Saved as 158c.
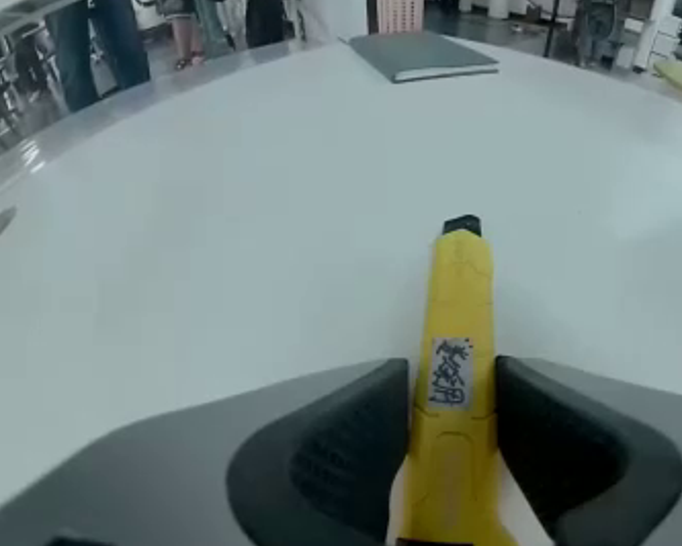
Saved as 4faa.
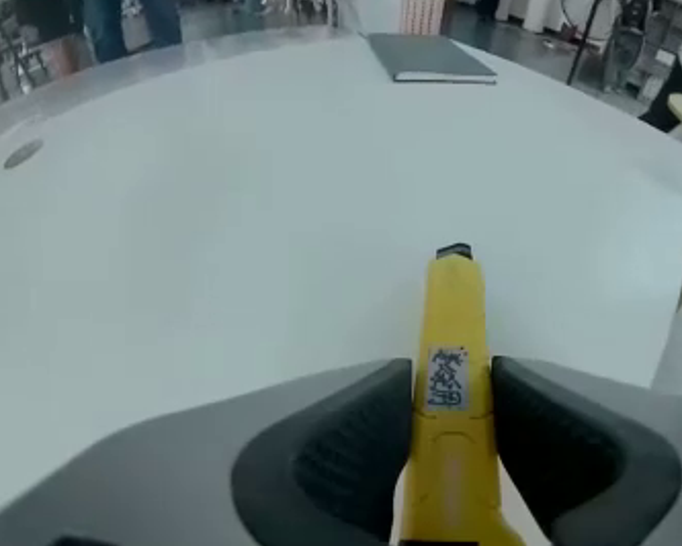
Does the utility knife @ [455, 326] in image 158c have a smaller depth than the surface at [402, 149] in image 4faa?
Yes.
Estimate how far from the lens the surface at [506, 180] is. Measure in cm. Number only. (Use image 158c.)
18.2
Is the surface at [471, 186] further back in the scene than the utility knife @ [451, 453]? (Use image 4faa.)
Yes.
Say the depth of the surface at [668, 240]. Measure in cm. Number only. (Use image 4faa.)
16.0
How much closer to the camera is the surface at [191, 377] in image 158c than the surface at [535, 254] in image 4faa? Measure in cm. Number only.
2.6
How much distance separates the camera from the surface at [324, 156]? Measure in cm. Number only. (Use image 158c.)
23.3
